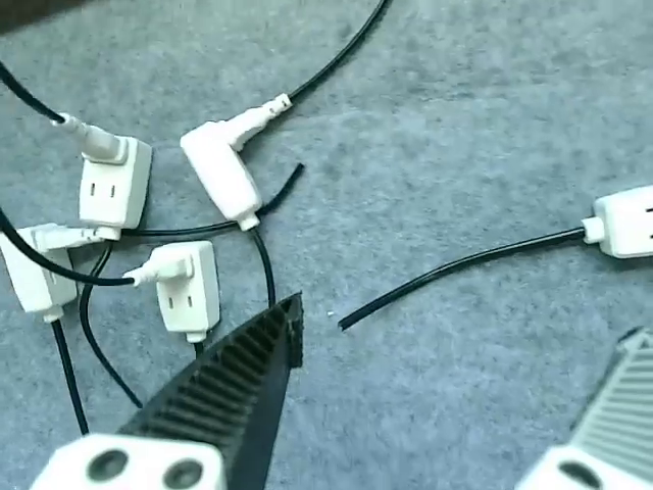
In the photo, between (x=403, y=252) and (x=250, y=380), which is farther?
(x=403, y=252)

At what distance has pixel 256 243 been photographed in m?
0.24

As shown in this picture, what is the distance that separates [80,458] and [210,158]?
0.17 metres

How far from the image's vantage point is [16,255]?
258 millimetres

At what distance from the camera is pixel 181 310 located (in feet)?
0.83

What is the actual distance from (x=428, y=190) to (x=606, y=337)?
11.4 cm

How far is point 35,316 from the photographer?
0.30 m

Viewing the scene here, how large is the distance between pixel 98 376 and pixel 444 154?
250 mm

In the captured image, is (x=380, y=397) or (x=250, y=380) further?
(x=380, y=397)

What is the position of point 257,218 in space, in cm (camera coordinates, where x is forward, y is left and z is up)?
(24.1, 3.6, 1.4)

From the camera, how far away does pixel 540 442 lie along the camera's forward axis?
0.24 metres

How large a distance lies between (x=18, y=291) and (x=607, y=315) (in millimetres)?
315

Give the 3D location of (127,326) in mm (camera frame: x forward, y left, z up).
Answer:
(285, 122, -50)

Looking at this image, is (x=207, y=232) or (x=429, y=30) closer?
(x=429, y=30)

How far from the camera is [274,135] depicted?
0.811 feet

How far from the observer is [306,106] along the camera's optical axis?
24.1 centimetres

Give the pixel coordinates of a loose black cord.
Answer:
(448, 271)

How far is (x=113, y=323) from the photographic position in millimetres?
286
